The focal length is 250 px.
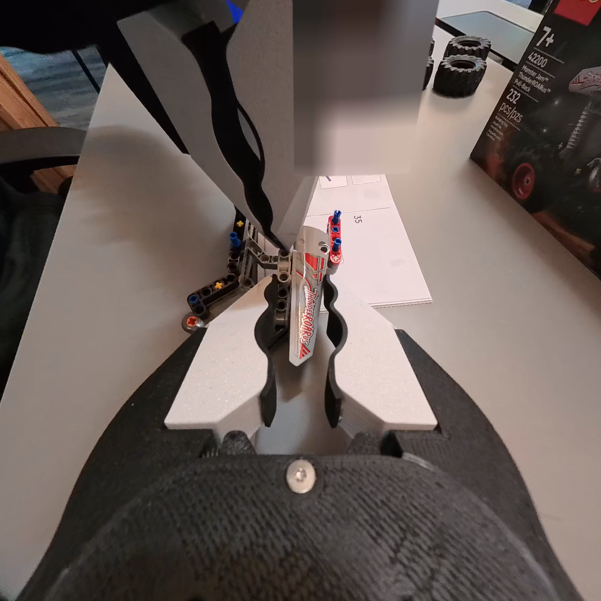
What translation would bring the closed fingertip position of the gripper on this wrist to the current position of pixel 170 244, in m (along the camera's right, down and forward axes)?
(-0.118, -0.036, 0.075)

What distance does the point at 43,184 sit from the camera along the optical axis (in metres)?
0.562

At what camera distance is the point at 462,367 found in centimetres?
16.0

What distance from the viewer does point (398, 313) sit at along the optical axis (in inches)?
7.12

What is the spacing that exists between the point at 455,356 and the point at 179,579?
0.173 metres

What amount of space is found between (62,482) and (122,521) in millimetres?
156

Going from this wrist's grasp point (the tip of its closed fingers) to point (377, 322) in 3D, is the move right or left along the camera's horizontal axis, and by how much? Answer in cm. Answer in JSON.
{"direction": "right", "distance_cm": 2.9}

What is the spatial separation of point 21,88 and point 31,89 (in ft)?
9.051

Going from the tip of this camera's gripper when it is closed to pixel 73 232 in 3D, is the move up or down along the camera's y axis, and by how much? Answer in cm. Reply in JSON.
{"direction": "up", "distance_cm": 5.1}

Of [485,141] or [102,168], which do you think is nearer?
[485,141]

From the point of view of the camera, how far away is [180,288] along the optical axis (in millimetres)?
203

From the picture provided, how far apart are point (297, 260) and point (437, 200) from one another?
169 millimetres

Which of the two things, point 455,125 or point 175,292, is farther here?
point 455,125

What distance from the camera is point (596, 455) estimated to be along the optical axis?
133 mm

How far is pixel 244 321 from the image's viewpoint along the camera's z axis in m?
0.096

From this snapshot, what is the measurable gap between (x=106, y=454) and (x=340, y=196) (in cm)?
24.4

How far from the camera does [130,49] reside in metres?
0.082

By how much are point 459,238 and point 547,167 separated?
0.081 m

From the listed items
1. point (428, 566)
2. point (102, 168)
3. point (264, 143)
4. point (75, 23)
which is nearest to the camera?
point (428, 566)

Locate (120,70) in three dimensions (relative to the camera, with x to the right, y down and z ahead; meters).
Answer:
(-0.063, -0.081, 0.089)

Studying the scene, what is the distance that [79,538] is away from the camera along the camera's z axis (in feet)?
0.146

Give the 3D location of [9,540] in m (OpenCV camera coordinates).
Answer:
(-0.151, 0.125, 0.131)

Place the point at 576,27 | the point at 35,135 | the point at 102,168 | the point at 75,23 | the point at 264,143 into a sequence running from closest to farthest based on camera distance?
1. the point at 264,143
2. the point at 576,27
3. the point at 75,23
4. the point at 102,168
5. the point at 35,135

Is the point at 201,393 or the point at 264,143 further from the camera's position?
the point at 264,143

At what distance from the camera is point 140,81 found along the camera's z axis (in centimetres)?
8.9

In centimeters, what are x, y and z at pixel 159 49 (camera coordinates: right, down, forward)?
(-4.4, -7.8, 7.8)

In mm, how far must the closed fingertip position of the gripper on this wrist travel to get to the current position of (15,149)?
538
